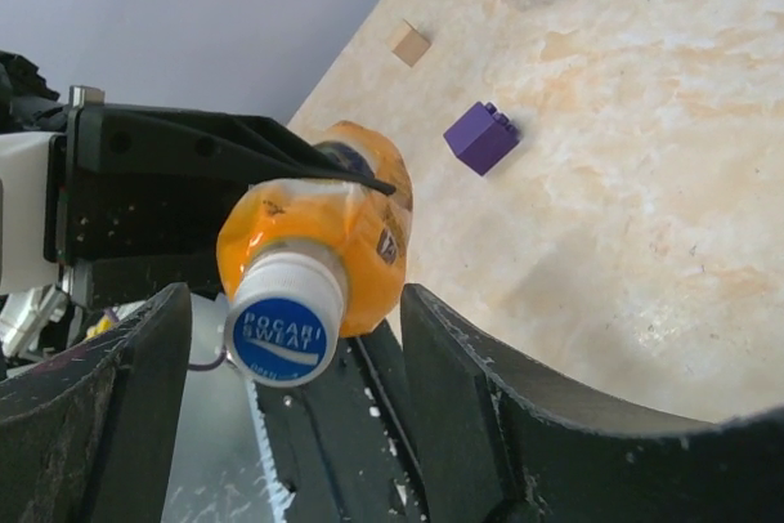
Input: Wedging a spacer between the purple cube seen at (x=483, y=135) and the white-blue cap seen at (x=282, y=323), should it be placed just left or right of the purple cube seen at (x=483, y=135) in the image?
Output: left
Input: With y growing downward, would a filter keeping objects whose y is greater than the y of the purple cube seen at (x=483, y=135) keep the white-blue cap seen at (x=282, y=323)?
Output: yes
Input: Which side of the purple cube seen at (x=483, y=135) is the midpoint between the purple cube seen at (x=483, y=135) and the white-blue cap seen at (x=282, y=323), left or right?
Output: left
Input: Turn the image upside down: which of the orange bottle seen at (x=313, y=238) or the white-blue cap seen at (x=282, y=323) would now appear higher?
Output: the white-blue cap
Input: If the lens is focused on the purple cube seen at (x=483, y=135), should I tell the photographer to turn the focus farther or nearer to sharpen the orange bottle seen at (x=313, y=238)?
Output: nearer
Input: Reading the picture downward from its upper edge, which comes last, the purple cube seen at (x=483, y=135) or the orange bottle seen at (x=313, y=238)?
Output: the orange bottle
